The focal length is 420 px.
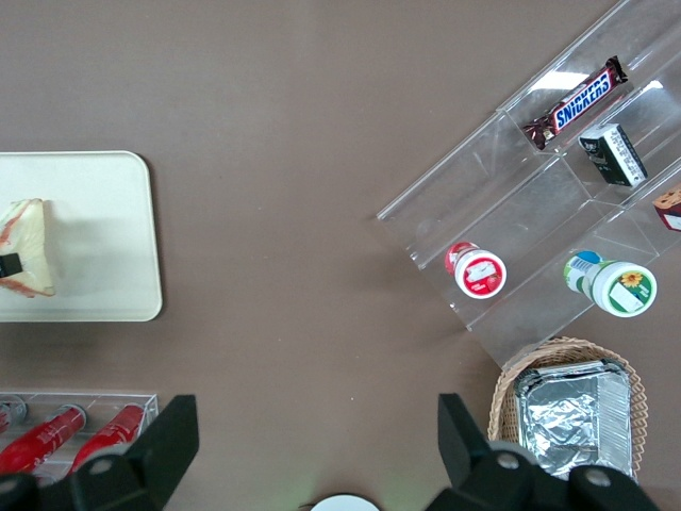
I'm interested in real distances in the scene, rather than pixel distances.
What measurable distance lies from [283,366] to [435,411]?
263mm

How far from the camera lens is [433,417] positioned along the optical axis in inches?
27.48

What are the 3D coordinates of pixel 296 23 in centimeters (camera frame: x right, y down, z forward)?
(-6.6, -29.7, 55.1)

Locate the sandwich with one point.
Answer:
(27, 249)

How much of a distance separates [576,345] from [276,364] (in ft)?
1.411

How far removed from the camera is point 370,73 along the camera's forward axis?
0.561 m

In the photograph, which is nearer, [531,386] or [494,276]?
[494,276]

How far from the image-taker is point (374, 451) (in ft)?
2.228

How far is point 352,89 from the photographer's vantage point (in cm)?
56.6

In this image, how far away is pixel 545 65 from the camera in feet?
1.819

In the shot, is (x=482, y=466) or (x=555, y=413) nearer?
(x=482, y=466)

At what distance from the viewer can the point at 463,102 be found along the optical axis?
1.855ft

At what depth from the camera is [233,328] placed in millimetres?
642

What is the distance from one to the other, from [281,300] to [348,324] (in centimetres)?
10.6

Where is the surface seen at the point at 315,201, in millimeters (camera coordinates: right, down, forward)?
(-45, -72, 598)

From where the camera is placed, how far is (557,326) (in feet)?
1.782

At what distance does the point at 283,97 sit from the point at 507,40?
30.0cm

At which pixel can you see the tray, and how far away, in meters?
[108, 213], 0.607 meters

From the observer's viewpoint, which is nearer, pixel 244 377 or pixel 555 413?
pixel 555 413
